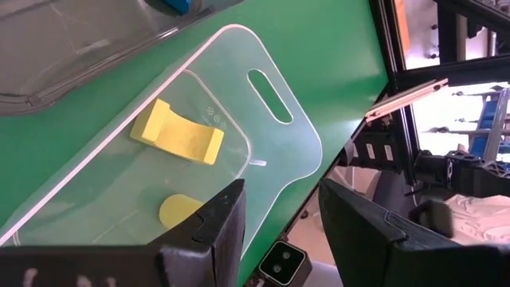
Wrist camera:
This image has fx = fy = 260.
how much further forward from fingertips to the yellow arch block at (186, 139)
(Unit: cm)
9.9
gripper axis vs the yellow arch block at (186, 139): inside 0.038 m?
no
